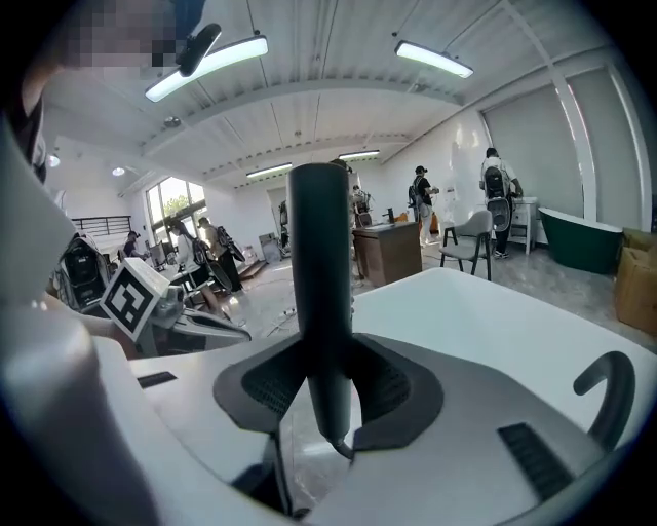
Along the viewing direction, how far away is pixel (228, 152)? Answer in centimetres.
I'd say 263.6 centimetres.

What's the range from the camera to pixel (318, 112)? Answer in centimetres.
Close to 220.4 centimetres.

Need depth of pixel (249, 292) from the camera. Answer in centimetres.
Roughly 276.8 centimetres from the viewpoint.

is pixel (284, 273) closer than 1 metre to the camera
no

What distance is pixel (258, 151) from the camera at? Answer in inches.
Close to 120.1 inches.

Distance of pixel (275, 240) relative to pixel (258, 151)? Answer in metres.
Best guess: 2.848 metres.

